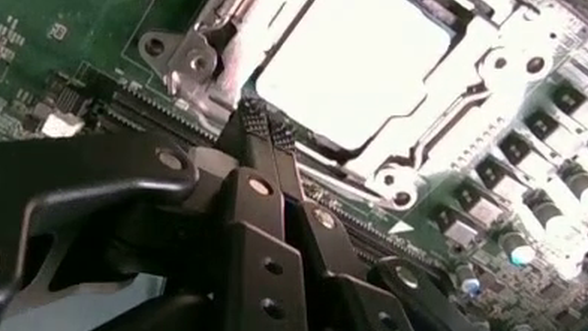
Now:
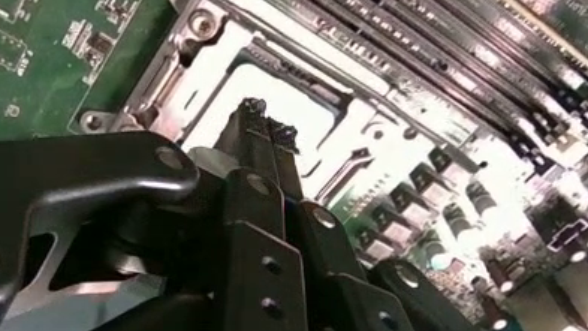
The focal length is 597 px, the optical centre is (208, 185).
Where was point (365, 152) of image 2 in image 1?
[481, 86]
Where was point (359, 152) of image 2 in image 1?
[473, 87]
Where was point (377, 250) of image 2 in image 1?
[483, 212]
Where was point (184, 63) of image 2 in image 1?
out of view
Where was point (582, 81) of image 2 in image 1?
out of view
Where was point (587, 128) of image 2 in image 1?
out of view
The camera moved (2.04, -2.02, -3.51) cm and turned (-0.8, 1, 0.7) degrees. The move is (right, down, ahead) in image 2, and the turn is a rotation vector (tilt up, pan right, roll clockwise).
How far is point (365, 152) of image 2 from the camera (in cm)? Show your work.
Same point in image 1: (481, 86)
Lens distortion: small
Corrected for the turn = (481, 86) rotated by (0.8, -1, -0.7) degrees = (468, 75)
Parallax in x = 468 - 365 = 103 px
Pixels from centre = 468 - 208 = 260 px
Depth = (focal length * move right - pixels from centre * move ahead) / parallax = (597 * 2.04 - 260 * (-3.51)) / 103 = (1217.88 - (-912.6)) / 103 = 2130.48 / 103 = 20.7 cm
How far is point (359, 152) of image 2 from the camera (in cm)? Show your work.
Same point in image 1: (473, 87)
Lens distortion: small
Corrected for the turn = (473, 87) rotated by (0.8, -1, -0.7) degrees = (460, 76)
Parallax in x = 460 - 359 = 101 px
Pixels from centre = 460 - 208 = 252 px
Depth = (focal length * move right - pixels from centre * move ahead) / parallax = (597 * 2.04 - 252 * (-3.51)) / 101 = (1217.88 - (-884.52)) / 101 = 2102.4 / 101 = 20.8 cm
